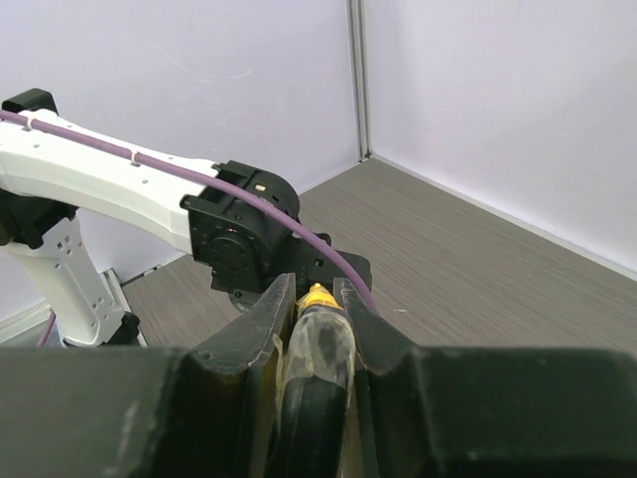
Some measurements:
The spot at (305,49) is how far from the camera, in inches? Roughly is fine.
Approximately 34 inches.
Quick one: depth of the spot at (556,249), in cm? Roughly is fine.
I'd estimate 72 centimetres.
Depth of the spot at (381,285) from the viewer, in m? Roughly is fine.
Roughly 0.71 metres.
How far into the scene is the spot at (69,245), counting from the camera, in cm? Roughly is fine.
Maybe 41 centimetres.
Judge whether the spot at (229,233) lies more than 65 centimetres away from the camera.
No.
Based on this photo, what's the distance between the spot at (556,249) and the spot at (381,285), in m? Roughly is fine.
I'd say 0.33 metres.
